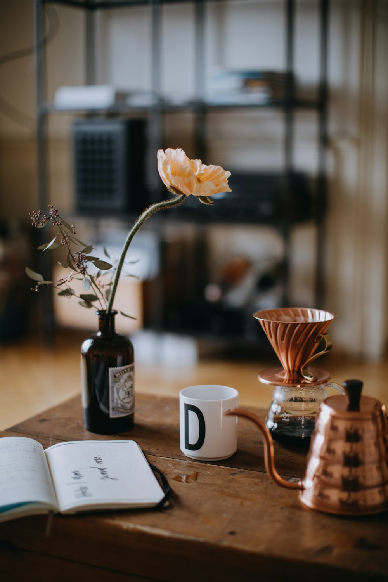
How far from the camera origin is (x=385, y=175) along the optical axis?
3.04 meters

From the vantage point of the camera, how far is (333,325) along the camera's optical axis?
323 centimetres

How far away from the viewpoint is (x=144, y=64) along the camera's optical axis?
353 centimetres

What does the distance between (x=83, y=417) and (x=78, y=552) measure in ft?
1.27

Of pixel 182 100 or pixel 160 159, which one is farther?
pixel 182 100

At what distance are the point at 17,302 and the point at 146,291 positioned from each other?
2.56ft

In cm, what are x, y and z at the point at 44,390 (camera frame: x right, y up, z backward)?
(-63, -42, -276)

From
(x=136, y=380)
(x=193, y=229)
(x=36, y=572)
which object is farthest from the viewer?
(x=193, y=229)

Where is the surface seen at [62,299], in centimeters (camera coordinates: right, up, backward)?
(-67, -4, -335)

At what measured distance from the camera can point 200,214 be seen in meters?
3.04

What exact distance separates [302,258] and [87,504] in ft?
8.30

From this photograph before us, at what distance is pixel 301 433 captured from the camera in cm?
113

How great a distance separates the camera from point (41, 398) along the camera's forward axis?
2.65 metres

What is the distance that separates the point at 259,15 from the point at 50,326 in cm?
187

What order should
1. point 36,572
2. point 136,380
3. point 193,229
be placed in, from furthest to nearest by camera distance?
point 193,229 > point 136,380 > point 36,572

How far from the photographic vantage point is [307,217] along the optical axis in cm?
306

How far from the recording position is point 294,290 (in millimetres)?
3330

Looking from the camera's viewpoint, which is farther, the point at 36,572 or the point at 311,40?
the point at 311,40

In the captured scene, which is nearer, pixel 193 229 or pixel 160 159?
pixel 160 159

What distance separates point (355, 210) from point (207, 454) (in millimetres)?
2256

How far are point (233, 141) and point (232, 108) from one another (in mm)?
287

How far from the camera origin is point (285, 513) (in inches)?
35.3

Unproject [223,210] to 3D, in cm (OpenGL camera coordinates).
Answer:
(14, 37, -297)
